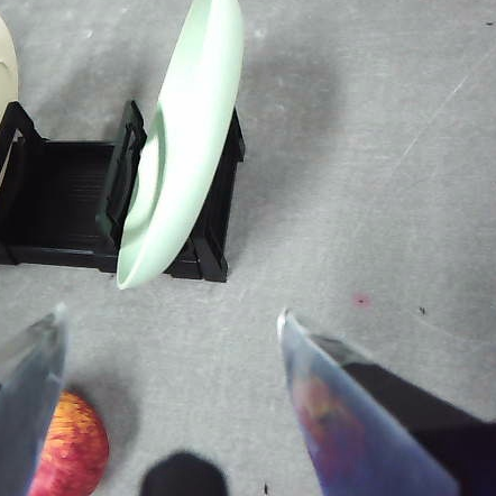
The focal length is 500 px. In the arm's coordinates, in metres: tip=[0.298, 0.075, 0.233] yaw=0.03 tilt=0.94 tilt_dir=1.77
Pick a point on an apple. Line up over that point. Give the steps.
Apple: at (75, 450)
Spot straight below the gripper: (252, 448)
Gap right in the image ≈ -0.094 m
Gap up in the image ≈ -0.006 m
Image right, in the arm's axes = (cos(yaw), sin(yaw)) = (cos(0.03), sin(0.03)) = (1.000, 0.030)
Image up, in the arm's axes = (-sin(yaw), cos(yaw)) = (-0.030, 1.000)
Move = gap right × image right + gap up × image up = -0.094 × (1.000, 0.030) + (-0.006) × (-0.030, 1.000) = (-0.094, -0.009) m
New position = tip + move = (0.298, 0.075) + (-0.094, -0.009) = (0.204, 0.066) m
Distance to move = √((-0.094)² + (-0.009)²) = 0.094 m
Lined up before the move (within 0.02 m)? 0.094 ≥ 0.02, so no
